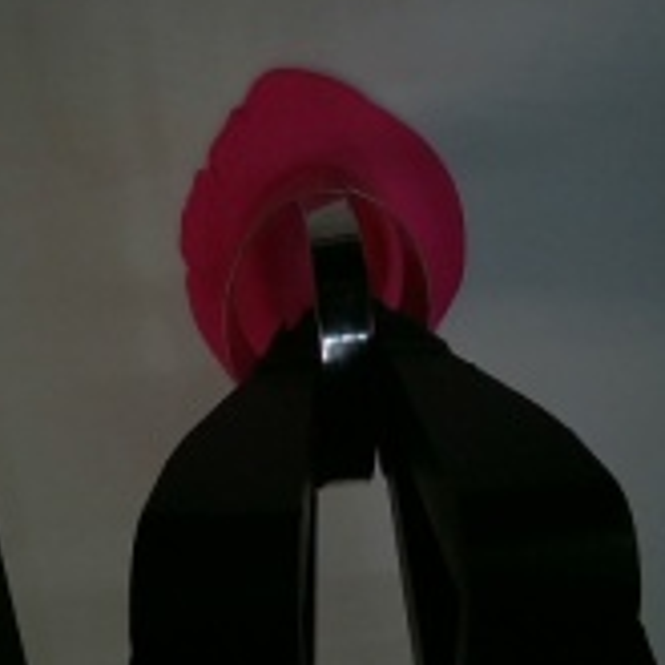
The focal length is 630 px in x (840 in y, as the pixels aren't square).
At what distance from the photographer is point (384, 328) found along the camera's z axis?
12.6cm

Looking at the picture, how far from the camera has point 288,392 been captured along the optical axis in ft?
0.337

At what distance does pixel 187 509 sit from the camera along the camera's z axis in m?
0.076

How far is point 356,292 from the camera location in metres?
0.122

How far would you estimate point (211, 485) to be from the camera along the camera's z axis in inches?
3.17

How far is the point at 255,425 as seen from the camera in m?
0.094

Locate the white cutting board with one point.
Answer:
(562, 74)
